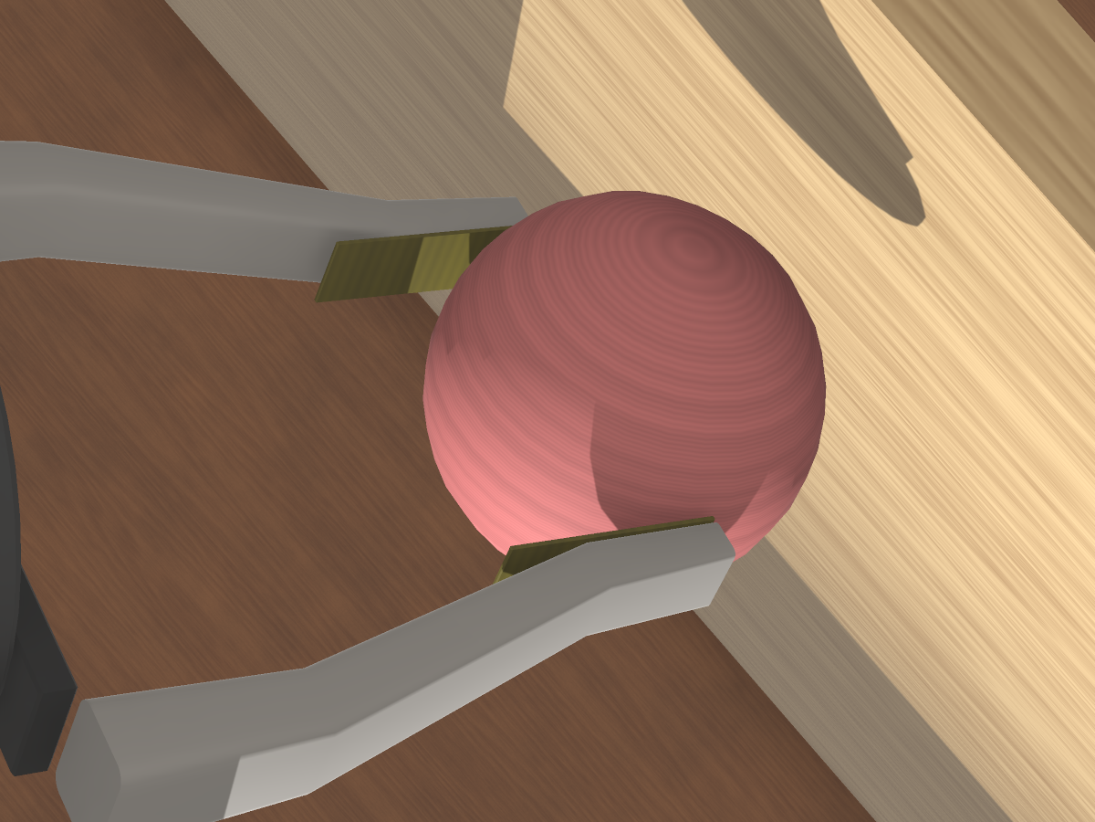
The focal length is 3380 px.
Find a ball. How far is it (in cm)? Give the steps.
Position in the image: (623, 375)
Edge pixels: (425, 368), (825, 380)
Apparent size = sqrt((825 - 425)^2 + (380 - 368)^2) = 400 px
Actual size: about 6.5 cm
Distance = focal length * actual size / apparent size = 3380 * 6.5 / 400 = 54.9 cm
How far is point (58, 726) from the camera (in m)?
0.471
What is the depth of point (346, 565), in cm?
173.0
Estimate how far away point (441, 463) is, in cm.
55.2
